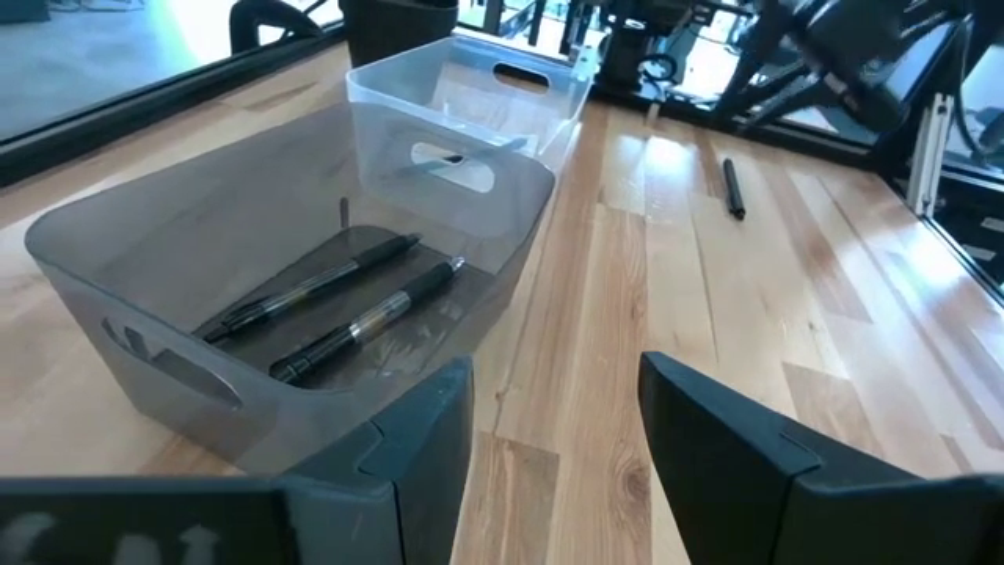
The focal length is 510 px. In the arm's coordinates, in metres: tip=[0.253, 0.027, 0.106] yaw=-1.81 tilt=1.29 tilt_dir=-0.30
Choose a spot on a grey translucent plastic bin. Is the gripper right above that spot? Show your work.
Grey translucent plastic bin: pixel (165, 250)
Spot straight below the gripper: below the picture
Offset right in the picture ~ -0.151 m
Offset up in the picture ~ 0.111 m
Picture right, in the arm's axes = (cos(yaw), sin(yaw)) = (cos(-1.81), sin(-1.81)) = (-0.237, -0.972)
Picture up, in the arm's axes = (-sin(yaw), cos(yaw)) = (0.972, -0.237)
Move = offset right * picture right + offset up * picture up = -0.151 * (-0.237, -0.972) + 0.111 * (0.972, -0.237) = (0.144, 0.120) m
Goal = tip + move = (0.253, 0.027) + (0.144, 0.120) = (0.397, 0.147) m
Length of the move = sqrt(0.144**2 + 0.120**2) = 0.187 m
Lined up (within 0.02 m)? 0.187 >= 0.02, so no
